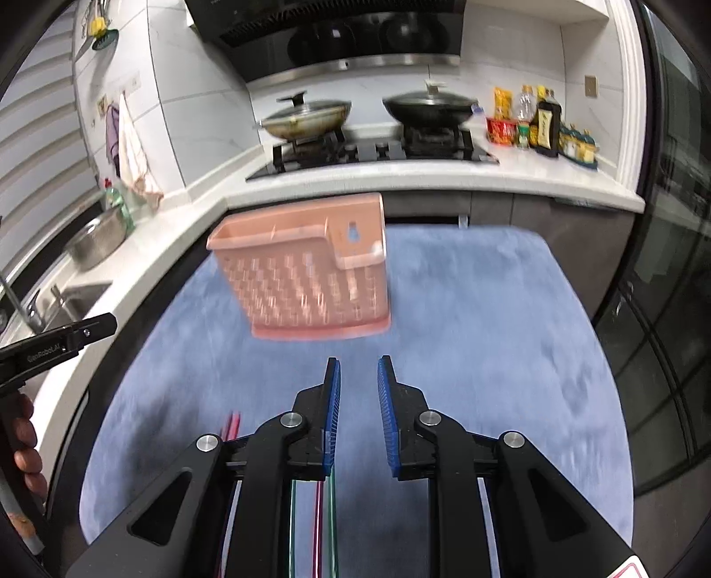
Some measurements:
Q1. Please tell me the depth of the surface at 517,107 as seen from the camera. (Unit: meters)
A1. 0.816 m.

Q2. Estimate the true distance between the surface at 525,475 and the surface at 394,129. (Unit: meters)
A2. 1.220 m.

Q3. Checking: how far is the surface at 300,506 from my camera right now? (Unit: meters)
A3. 0.193 m.

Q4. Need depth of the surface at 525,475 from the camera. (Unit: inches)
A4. 1.9 in.

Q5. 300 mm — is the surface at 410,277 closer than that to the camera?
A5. No.

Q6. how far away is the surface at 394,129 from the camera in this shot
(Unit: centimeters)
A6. 99.7 cm.

